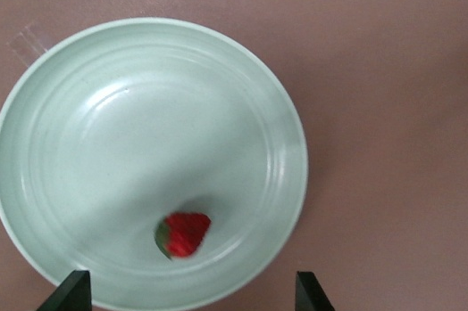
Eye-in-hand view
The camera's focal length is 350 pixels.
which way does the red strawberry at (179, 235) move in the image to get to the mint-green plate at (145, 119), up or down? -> up
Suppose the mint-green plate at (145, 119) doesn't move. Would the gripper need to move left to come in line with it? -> yes
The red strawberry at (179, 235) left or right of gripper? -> left
